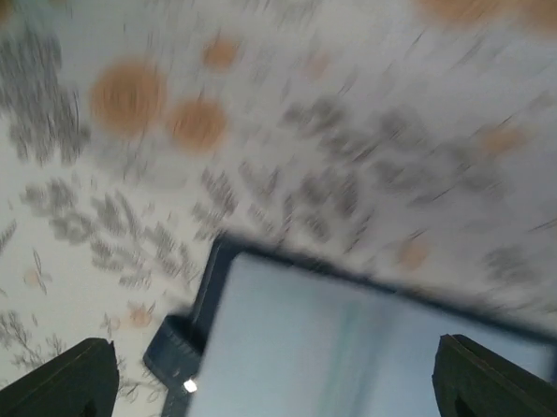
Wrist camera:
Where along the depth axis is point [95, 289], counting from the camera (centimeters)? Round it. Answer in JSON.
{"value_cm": 20}
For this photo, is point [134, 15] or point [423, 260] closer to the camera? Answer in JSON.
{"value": "point [423, 260]"}
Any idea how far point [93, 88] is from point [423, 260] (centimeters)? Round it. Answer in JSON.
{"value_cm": 19}
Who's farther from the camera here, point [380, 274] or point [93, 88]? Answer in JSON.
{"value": "point [93, 88]"}
